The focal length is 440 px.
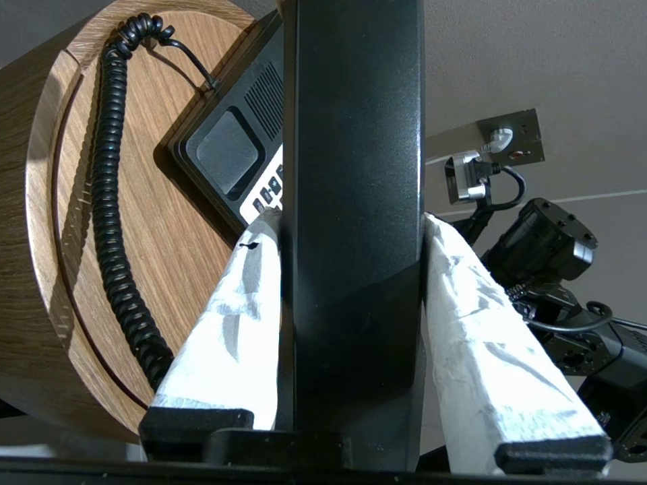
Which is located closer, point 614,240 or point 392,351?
point 392,351

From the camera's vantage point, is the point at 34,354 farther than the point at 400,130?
Yes

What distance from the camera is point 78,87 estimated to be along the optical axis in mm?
266

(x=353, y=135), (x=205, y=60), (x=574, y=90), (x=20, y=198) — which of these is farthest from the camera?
(x=574, y=90)

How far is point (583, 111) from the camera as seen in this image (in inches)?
26.52

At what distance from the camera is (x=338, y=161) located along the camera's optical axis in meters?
0.10

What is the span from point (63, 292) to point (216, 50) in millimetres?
222

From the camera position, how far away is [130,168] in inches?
11.91

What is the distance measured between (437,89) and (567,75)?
0.17m

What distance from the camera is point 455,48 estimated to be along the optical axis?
57.2 centimetres

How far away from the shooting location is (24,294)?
248 millimetres

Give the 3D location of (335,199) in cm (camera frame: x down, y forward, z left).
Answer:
(-1.0, 10.0, -0.3)

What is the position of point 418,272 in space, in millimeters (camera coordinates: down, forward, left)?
(7, 102, -22)

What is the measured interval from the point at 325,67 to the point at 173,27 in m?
0.28

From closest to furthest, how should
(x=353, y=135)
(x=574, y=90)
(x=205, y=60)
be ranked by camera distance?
(x=353, y=135) → (x=205, y=60) → (x=574, y=90)

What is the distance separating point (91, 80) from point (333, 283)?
0.830 feet

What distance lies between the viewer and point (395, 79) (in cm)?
10.0

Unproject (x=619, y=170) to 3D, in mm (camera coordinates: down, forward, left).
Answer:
(-131, 819, -540)

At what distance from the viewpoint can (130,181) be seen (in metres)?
0.30

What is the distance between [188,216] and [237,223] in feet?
0.12

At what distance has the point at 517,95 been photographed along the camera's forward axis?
65.0 cm

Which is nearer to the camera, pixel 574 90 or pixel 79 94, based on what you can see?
pixel 79 94

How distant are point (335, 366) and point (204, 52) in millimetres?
321
